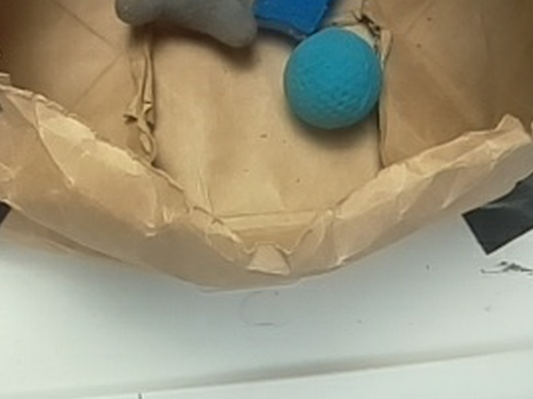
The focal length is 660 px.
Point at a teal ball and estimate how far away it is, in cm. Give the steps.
Position in the image: (334, 68)
Edge pixels: (311, 36), (354, 122)
Span in pixels = √((354 − 311)² + (122 − 36)²) = 96 px
Actual span ≈ 4.0 cm
Depth = focal length × actual span / span in pixels = 660 × 4.0 / 96 = 27.5 cm
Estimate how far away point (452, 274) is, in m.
0.29
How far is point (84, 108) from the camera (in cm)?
29.3
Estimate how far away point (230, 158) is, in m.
0.29
